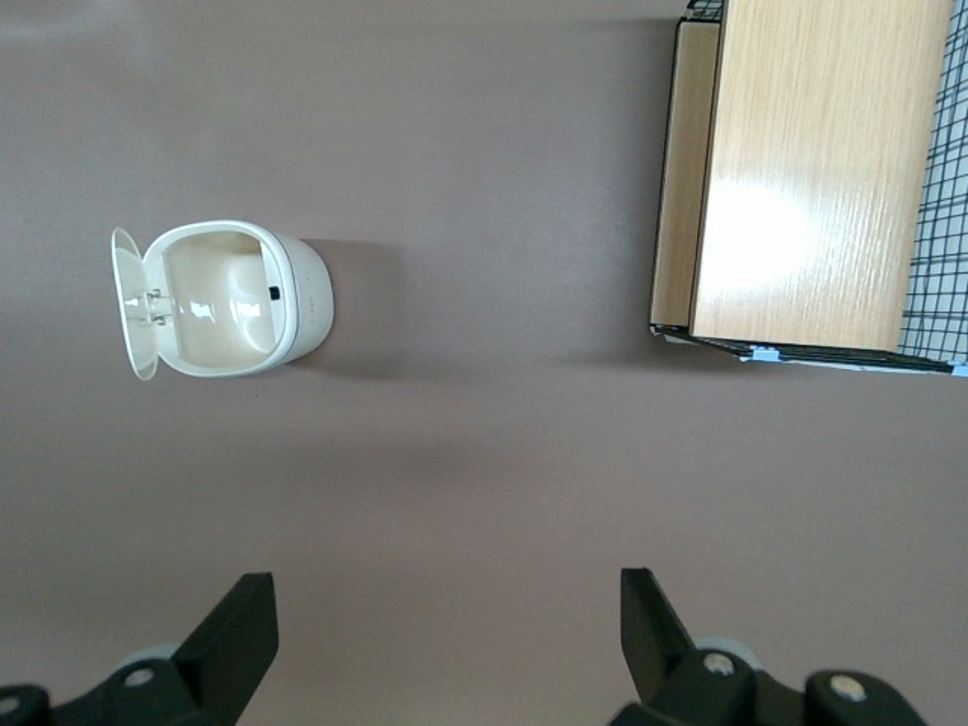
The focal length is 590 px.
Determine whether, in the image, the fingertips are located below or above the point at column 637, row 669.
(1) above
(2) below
1
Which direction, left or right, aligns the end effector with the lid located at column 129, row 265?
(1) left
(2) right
1
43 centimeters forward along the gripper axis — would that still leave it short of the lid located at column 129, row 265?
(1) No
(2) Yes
1
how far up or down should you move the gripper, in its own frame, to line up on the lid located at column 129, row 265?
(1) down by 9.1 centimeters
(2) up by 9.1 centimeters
2
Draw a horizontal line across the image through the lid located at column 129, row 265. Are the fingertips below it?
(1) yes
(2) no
1
